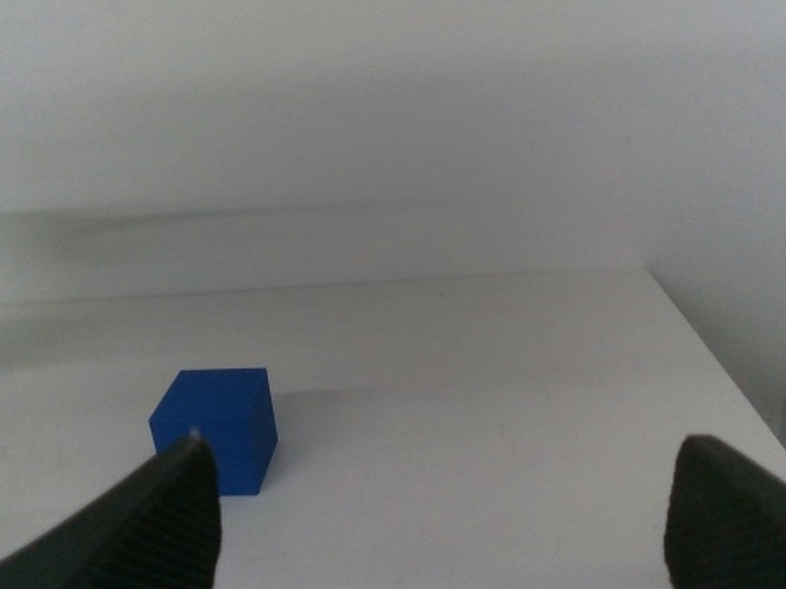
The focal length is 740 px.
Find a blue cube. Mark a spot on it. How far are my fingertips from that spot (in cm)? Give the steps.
Where the fingertips would meet: at (446, 489), depth ≈ 11.9 cm
Blue cube: at (216, 400), depth ≈ 40.1 cm
Forward = object depth − fingertip depth = 40.1 − 11.9 = 28.2 cm
Right of the fingertips ≈ -10.8 cm
Down from the fingertips ≈ 2.7 cm
Distance = √(forward² + right² + down²) = √(28.2² + (-10.8)² + 2.7²) = 30.3 cm
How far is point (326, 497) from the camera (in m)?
0.403
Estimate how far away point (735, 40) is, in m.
0.586
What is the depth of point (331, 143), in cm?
61.6
